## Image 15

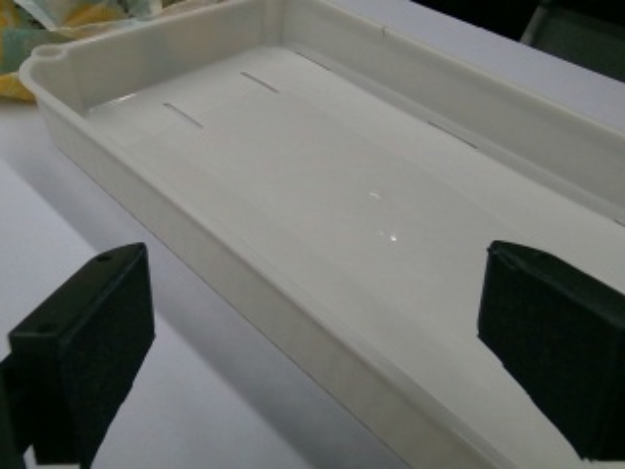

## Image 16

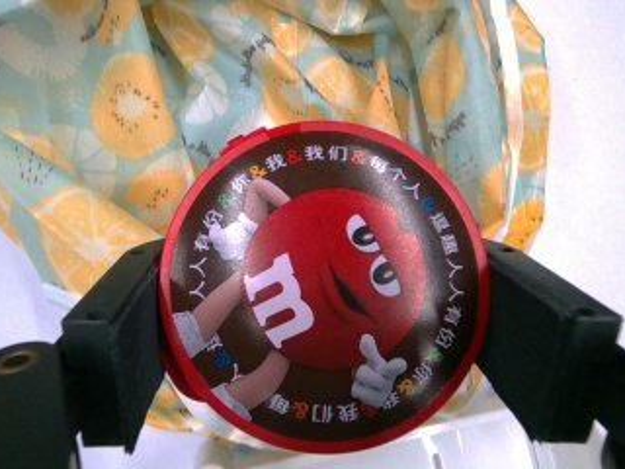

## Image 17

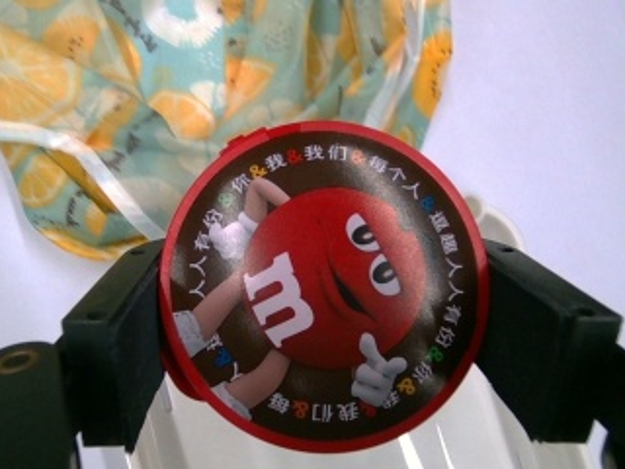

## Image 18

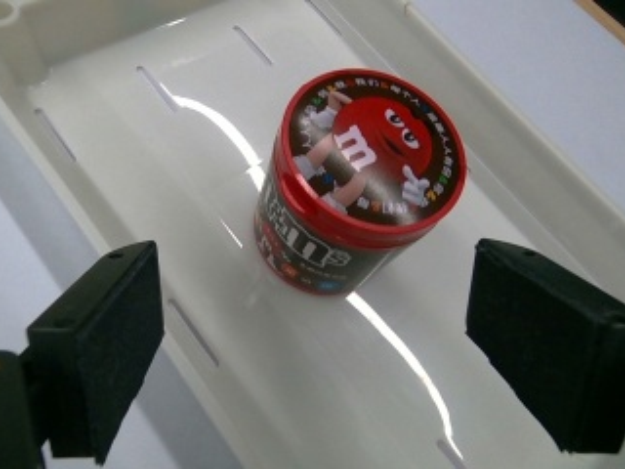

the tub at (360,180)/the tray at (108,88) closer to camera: the tub
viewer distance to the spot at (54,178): 0.148 m
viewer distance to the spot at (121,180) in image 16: 0.193 m
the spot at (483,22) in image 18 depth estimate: 0.310 m
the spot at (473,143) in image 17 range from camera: 0.270 m
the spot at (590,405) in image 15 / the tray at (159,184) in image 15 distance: 0.135 m
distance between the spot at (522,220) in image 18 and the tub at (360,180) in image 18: 0.151 m
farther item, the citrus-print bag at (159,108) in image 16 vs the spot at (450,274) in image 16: the citrus-print bag at (159,108) in image 16
